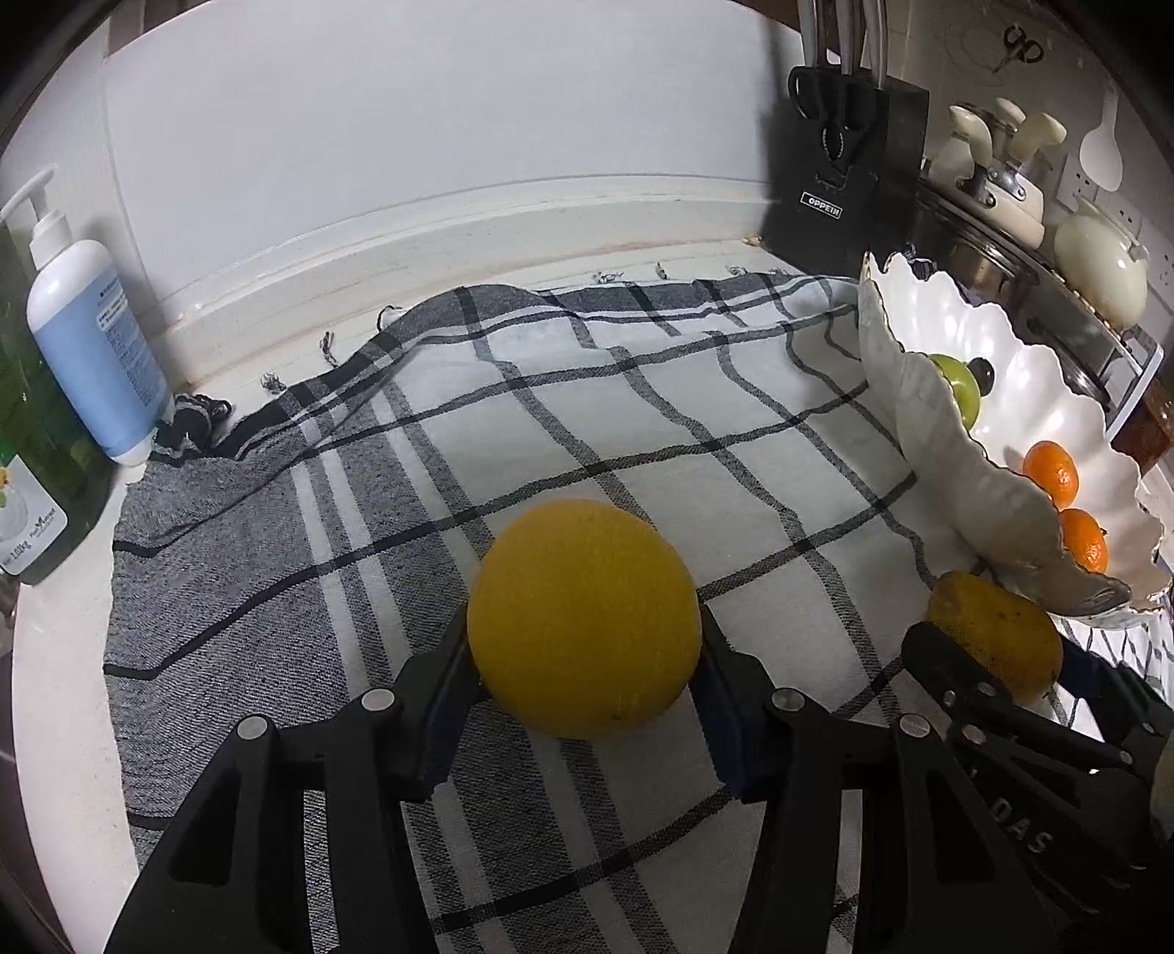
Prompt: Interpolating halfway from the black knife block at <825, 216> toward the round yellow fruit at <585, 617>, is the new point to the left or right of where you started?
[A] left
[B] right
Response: A

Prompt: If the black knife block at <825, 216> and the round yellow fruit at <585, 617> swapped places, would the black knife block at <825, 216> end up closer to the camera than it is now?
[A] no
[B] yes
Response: B

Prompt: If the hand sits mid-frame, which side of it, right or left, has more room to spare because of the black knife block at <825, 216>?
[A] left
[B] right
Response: A

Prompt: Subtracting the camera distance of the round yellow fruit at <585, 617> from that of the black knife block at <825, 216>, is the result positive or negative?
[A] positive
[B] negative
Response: A

